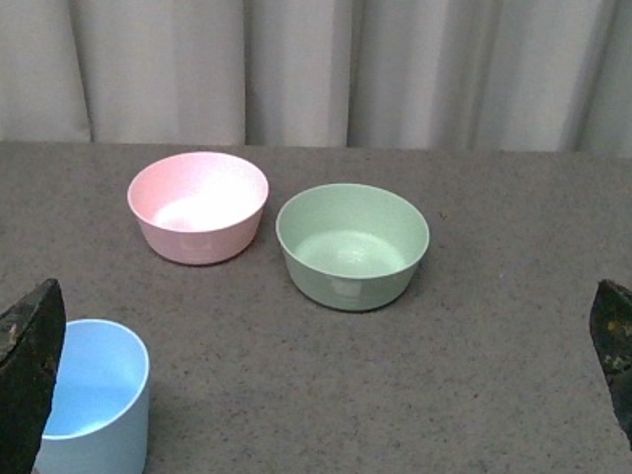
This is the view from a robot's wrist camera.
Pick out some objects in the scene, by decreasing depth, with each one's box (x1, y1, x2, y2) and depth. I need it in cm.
- pink bowl: [127, 152, 268, 264]; 59.9 cm
- green bowl: [276, 184, 430, 311]; 54.8 cm

